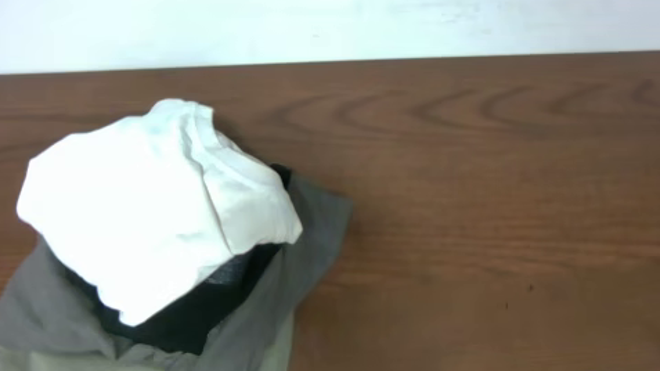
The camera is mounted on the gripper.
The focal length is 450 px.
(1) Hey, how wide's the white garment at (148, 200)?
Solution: 17.7 cm
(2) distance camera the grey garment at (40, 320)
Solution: 41.0 cm
